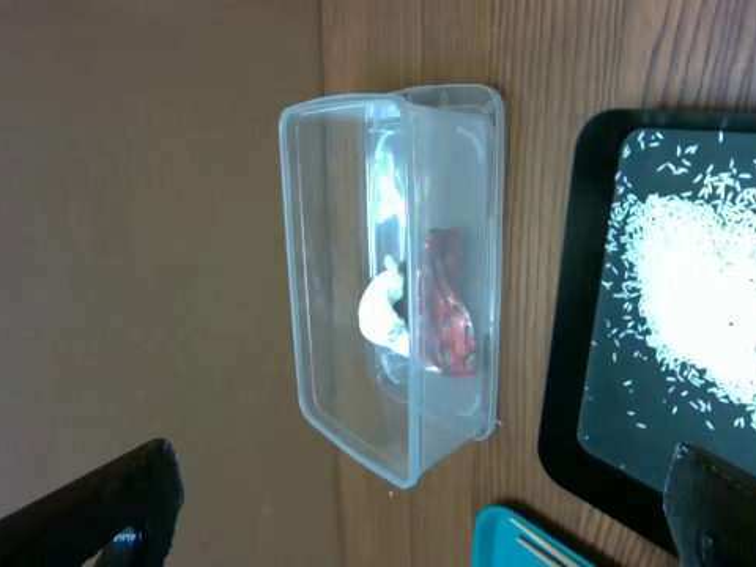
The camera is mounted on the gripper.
The wooden stick located at column 522, row 541 is to the right of the end effector, true? Reply YES or NO.
YES.
How far should the fingers shift up or down, in the wrist frame, to be in line with the wooden stick located at column 522, row 541? I need it in inches.
Shift 13.7 in down to line up.
How far should I advance the hand so its fingertips are level with the wooden stick located at column 522, row 541? I need it in inches.
About 10.3 in, forward only.
